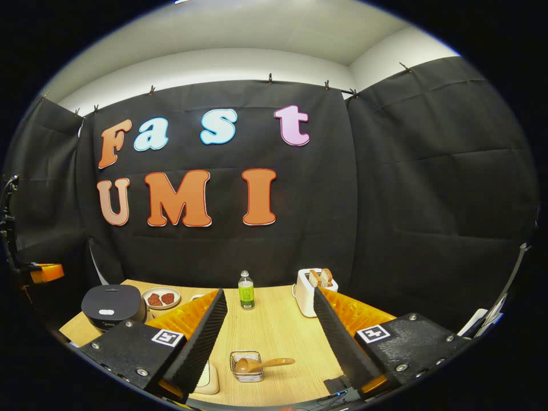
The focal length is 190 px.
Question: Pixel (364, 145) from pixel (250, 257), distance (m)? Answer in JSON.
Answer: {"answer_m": 0.970}

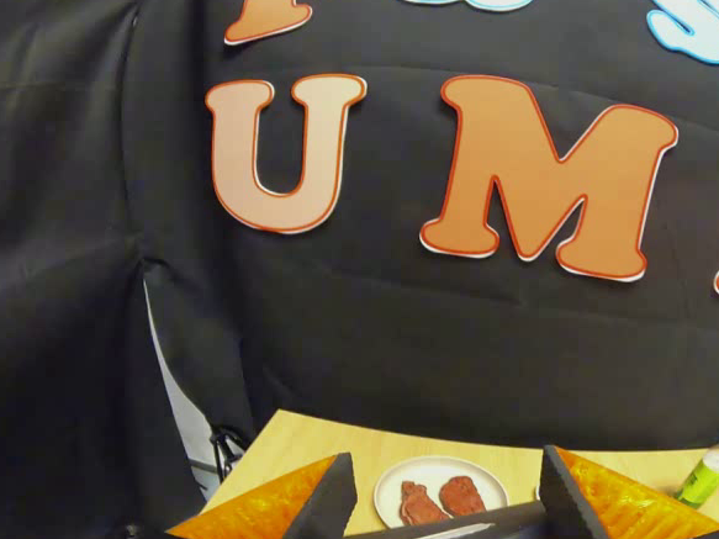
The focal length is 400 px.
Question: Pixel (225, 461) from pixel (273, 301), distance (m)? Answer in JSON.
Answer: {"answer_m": 0.724}

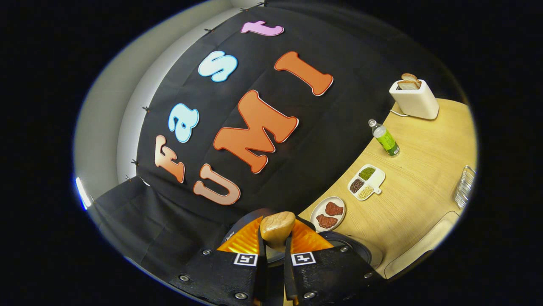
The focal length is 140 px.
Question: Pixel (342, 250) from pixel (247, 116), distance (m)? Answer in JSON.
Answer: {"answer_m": 0.663}

